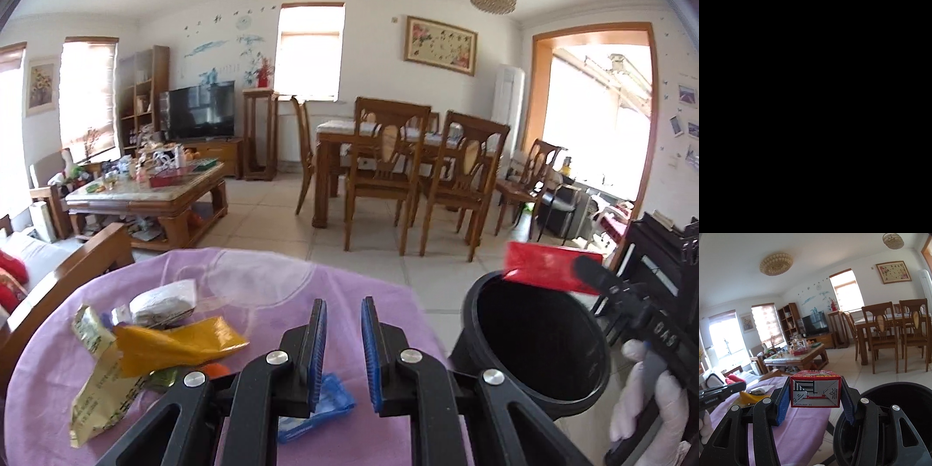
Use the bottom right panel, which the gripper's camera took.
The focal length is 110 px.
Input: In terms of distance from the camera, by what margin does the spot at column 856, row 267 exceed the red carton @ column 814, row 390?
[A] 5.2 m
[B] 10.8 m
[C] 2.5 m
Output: [C]
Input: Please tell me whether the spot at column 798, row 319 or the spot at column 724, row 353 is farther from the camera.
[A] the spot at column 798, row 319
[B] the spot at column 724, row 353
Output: [A]
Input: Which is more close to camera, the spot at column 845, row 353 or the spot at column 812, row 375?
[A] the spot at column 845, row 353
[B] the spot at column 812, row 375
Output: [B]
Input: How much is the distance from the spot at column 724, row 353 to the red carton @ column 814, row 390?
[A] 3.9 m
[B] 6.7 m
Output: [A]
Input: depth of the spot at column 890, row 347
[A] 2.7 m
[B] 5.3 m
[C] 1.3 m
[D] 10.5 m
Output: [C]
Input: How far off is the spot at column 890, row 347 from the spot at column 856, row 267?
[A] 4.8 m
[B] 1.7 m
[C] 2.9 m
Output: [C]
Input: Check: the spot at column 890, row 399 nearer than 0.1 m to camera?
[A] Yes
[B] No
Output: [B]
